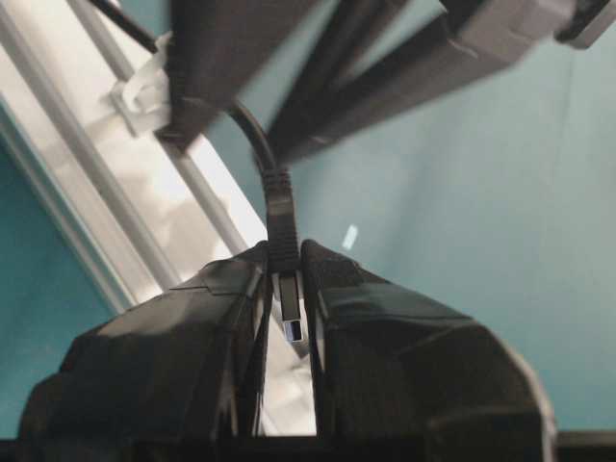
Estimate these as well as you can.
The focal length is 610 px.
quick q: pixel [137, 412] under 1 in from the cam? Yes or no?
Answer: no
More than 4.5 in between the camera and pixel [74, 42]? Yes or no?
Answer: yes
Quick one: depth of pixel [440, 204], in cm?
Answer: Roughly 31.1 cm from the viewpoint.
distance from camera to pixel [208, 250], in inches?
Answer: 8.6 in or so.
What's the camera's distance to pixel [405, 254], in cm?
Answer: 29.1 cm, roughly.
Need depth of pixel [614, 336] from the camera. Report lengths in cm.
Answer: Somewhere near 34.5 cm.
